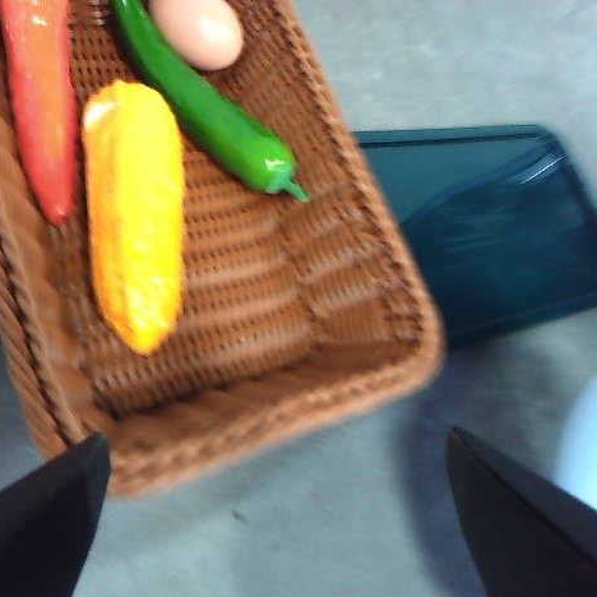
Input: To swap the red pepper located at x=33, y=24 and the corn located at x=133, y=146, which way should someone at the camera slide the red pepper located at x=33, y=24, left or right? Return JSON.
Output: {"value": "right"}
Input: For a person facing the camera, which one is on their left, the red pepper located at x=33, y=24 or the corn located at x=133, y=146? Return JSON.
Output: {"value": "the corn"}
